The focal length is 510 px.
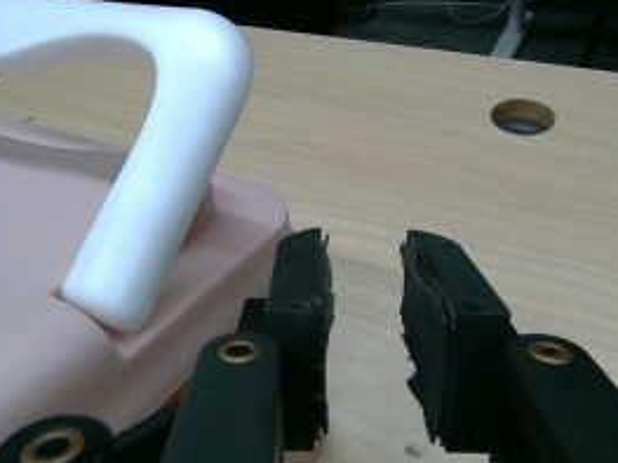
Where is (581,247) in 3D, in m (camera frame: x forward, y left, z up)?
(0.316, -0.171, -0.010)

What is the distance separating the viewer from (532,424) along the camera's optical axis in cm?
6.0

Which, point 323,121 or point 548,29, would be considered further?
point 548,29

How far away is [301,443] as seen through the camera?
0.258 ft

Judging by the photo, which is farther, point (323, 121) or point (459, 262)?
point (323, 121)

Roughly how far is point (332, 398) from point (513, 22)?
1640 millimetres

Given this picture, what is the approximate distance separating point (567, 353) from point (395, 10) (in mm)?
2032

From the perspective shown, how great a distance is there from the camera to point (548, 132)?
0.392 metres

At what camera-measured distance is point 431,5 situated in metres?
1.879

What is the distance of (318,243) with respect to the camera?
0.328 feet

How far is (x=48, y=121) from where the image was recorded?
1.631 feet

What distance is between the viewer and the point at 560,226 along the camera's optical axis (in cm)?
33.0

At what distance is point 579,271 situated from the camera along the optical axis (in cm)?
30.5

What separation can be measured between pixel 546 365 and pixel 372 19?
1.977 metres

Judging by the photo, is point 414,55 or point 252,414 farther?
point 414,55

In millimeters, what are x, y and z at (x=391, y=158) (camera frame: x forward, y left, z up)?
(395, -64, 56)
